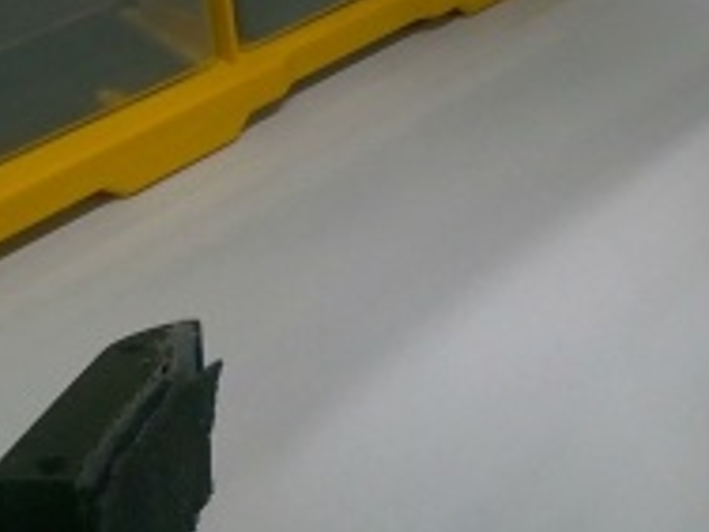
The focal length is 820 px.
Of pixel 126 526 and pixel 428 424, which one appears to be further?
pixel 428 424

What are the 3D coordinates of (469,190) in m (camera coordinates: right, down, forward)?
(0.042, -0.027, 0.299)

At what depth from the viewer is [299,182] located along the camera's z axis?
0.997ft

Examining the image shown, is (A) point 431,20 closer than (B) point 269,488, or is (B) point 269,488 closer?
(B) point 269,488

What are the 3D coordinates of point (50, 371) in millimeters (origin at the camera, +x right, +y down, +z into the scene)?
(-88, 31, 242)

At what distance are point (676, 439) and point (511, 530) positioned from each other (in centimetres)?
5.6

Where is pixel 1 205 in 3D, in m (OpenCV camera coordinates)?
(-0.110, -0.018, 0.264)

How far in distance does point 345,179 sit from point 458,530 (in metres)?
0.146

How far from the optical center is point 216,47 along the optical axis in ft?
1.019

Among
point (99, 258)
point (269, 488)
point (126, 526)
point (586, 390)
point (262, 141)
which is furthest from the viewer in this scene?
point (262, 141)

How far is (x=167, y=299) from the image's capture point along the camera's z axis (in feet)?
0.860

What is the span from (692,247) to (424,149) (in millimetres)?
105

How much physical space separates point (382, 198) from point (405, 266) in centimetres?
3.6

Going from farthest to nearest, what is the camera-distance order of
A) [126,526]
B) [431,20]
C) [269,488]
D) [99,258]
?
[431,20]
[99,258]
[269,488]
[126,526]

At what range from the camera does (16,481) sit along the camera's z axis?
6.7cm

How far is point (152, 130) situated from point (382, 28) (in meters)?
0.120

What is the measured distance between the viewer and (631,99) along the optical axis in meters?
0.341

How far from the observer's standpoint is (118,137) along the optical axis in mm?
285

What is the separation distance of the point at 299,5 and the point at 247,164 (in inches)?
2.76

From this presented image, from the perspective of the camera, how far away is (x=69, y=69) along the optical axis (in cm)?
27.4

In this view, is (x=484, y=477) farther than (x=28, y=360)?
No

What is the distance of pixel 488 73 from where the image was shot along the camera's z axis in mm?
356

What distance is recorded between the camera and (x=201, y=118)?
0.305 metres
